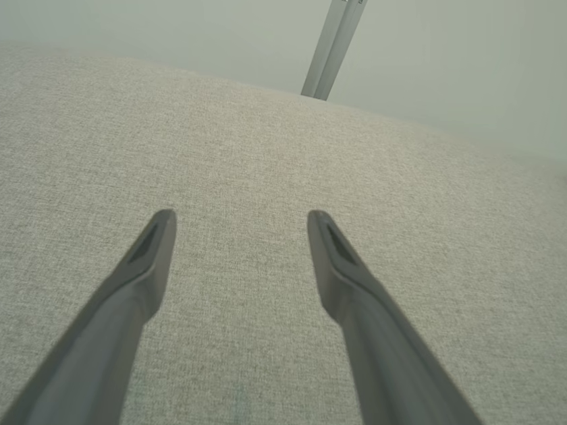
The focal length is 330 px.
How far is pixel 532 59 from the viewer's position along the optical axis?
0.759m

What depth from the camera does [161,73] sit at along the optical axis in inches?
14.14

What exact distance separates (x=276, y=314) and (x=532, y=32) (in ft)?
2.801

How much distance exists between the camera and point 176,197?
0.684 feet

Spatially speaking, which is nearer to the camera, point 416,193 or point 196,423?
point 196,423

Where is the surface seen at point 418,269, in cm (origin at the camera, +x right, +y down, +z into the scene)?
(8.7, 3.8, 23.2)

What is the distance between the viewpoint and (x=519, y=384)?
19.8cm

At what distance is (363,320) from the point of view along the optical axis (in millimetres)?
78

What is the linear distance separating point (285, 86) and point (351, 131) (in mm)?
418

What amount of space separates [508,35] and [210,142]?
74.9cm

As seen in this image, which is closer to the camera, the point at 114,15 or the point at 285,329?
the point at 285,329

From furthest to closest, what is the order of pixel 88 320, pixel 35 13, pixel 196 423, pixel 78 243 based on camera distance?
pixel 35 13, pixel 78 243, pixel 196 423, pixel 88 320

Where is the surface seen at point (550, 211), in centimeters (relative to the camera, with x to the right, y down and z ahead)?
(26.5, -0.1, 36.4)

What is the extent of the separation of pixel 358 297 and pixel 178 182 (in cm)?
16.9

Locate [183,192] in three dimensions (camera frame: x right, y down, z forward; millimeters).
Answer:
(-67, -13, 214)

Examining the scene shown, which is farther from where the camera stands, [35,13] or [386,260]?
[35,13]

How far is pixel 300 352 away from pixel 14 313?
5.36 inches

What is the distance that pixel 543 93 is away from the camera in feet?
2.695

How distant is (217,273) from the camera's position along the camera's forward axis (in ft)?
0.590

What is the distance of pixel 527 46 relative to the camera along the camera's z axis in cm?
73.9

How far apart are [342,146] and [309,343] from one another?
21.0cm

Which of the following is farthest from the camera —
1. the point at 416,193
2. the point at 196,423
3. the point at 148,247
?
the point at 416,193

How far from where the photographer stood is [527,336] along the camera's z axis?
8.80 inches
